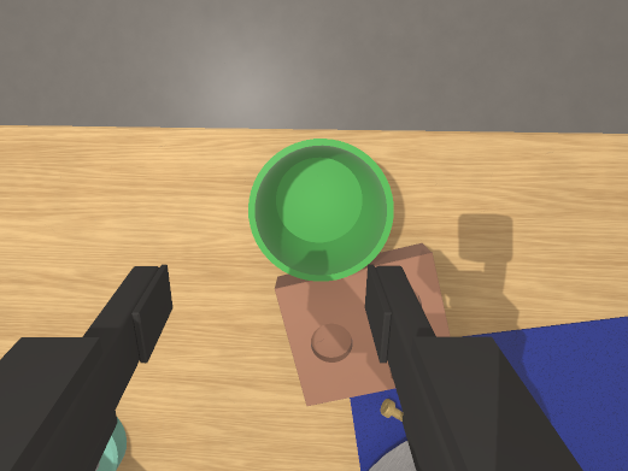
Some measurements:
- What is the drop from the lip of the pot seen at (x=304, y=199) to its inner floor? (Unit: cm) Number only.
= 5.5
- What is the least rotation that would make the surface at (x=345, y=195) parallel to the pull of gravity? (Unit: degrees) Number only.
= 90
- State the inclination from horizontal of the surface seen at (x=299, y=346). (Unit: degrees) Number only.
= 0
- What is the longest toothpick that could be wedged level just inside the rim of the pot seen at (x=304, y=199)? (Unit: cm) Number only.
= 9.8
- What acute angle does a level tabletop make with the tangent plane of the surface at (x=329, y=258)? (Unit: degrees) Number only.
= 78
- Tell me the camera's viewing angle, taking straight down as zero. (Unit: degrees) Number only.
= 14
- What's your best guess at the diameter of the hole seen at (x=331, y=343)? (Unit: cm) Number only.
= 3.5
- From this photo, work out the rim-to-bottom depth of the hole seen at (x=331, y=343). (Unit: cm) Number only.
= 0.8
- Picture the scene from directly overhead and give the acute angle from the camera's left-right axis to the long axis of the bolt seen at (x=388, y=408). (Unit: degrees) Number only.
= 32
